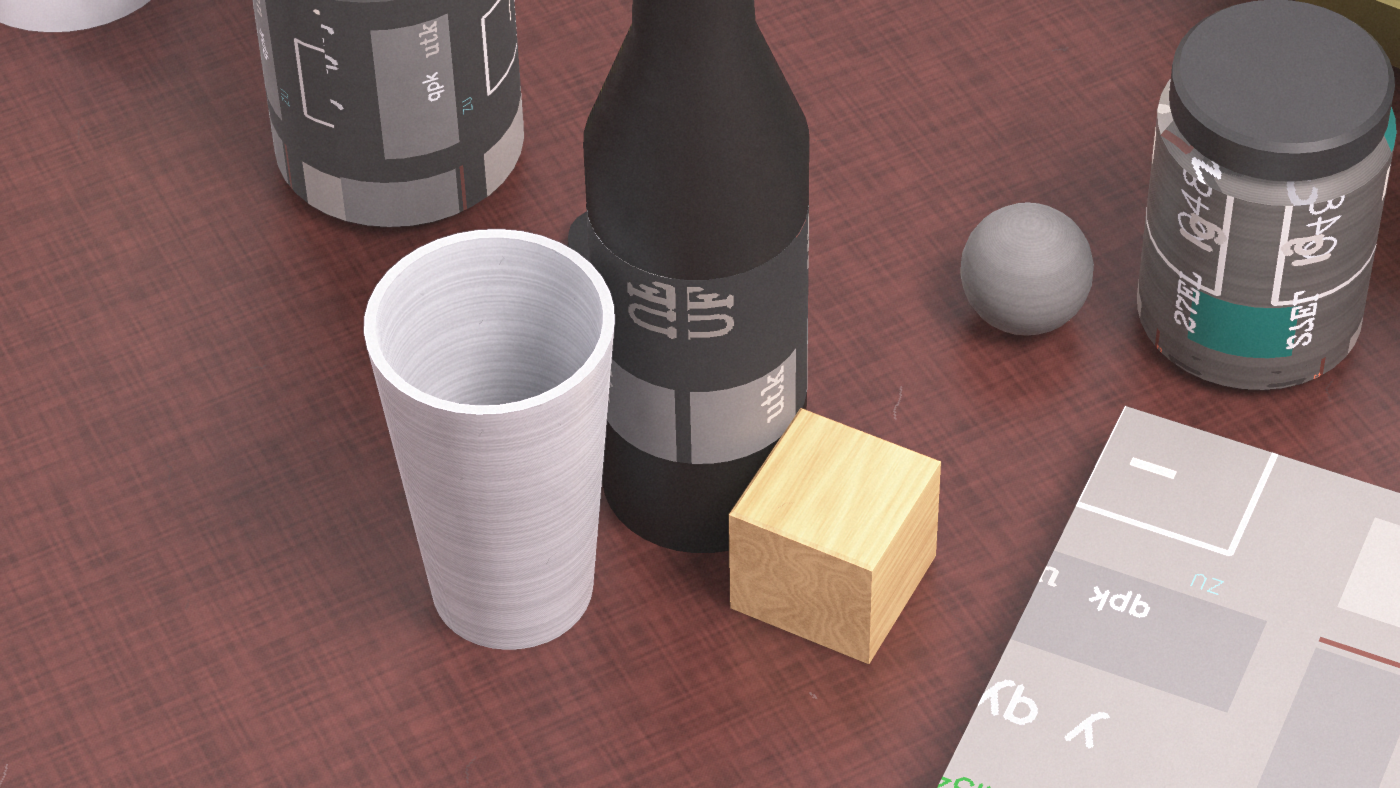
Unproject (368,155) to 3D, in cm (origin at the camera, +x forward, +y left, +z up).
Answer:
(109.7, 10.1, 7.2)

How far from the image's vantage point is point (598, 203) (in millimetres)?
954

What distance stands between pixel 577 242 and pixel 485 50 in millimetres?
70

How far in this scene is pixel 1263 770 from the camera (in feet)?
3.15

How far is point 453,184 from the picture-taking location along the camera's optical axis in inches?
43.83

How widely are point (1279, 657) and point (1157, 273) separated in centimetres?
13.4

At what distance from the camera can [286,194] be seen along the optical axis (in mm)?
1138

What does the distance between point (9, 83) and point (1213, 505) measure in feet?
1.38

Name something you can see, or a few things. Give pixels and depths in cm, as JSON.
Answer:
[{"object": "block", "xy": [834, 535], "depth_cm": 98.8}, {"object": "ball", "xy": [1027, 269], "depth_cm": 106.5}]

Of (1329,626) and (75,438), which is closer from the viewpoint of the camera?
(1329,626)

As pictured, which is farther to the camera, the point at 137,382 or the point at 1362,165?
the point at 137,382

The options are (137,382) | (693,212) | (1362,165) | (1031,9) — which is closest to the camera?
(693,212)

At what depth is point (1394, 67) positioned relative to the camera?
1.17 meters

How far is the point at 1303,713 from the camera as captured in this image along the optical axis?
972mm

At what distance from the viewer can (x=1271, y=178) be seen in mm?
1008

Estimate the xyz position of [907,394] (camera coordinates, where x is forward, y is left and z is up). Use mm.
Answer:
(1079, -62, 0)

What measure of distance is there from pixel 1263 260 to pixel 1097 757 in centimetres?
15.9

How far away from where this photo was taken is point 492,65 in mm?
1093
